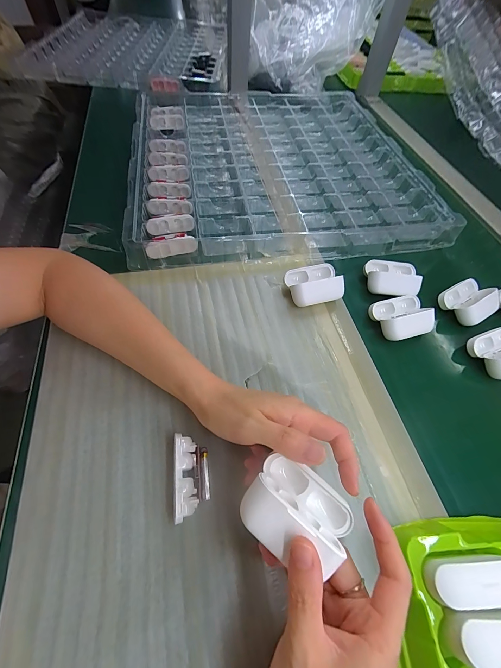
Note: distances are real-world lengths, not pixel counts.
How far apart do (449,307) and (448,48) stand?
1.988 feet

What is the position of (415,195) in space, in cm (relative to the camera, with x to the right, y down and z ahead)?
(26.2, -22.0, 44.4)

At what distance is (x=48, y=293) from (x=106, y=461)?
16.1cm

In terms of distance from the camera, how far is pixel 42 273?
260 millimetres

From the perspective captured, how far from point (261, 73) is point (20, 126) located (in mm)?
939

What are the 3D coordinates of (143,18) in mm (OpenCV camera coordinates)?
(-319, -940, 836)

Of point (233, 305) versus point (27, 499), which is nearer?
point (27, 499)

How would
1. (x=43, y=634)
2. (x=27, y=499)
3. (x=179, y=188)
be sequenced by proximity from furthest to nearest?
(x=179, y=188) → (x=27, y=499) → (x=43, y=634)

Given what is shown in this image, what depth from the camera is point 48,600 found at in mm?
187

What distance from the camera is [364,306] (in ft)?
1.186

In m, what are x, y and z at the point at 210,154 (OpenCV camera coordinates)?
(-0.074, -0.330, 0.515)

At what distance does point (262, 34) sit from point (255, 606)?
42.49 inches

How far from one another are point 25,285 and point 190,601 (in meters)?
0.282

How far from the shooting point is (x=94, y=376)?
10.82 inches

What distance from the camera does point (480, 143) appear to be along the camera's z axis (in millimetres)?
475

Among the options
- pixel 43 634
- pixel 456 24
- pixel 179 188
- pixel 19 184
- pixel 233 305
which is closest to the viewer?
pixel 43 634

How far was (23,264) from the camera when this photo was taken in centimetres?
25.8

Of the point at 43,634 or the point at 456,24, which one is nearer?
the point at 43,634

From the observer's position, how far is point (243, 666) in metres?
0.176

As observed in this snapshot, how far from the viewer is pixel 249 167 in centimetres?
49.3

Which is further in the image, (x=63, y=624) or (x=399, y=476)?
(x=399, y=476)

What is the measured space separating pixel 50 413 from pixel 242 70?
0.825m

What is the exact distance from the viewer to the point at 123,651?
17.4 cm
